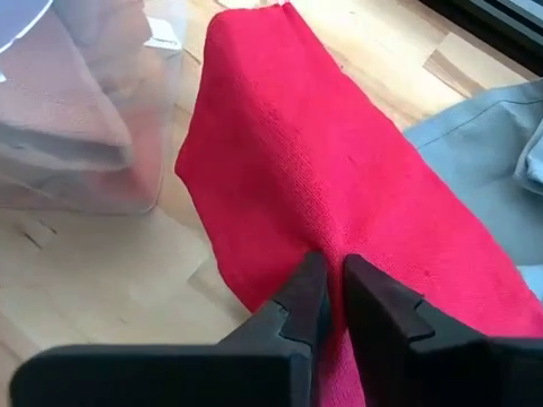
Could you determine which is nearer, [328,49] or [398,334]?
[398,334]

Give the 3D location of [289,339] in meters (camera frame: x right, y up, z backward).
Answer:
(0.003, -0.022, -0.058)

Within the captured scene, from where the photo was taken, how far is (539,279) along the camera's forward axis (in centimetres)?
18.9

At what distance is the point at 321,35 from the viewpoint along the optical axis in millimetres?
248

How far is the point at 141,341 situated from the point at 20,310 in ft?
0.211

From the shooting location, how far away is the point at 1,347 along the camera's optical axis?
0.188 metres

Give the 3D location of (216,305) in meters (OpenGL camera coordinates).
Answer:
(-0.028, -0.053, -0.192)

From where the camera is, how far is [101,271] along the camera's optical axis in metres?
0.199

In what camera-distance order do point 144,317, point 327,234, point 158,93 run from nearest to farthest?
1. point 327,234
2. point 144,317
3. point 158,93

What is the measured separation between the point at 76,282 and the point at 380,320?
0.177 metres

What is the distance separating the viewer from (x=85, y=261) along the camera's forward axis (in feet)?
0.659

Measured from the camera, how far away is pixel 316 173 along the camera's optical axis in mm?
116

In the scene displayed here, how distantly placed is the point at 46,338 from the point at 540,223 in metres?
0.275

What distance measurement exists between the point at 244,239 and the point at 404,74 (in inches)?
6.89

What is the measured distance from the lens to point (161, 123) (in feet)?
0.745

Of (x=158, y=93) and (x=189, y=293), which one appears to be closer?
(x=189, y=293)

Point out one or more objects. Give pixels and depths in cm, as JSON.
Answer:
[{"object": "red towel", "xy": [307, 182], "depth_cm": 11.3}, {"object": "grey towel", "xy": [533, 170], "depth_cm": 19.7}]

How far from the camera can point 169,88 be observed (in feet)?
0.773
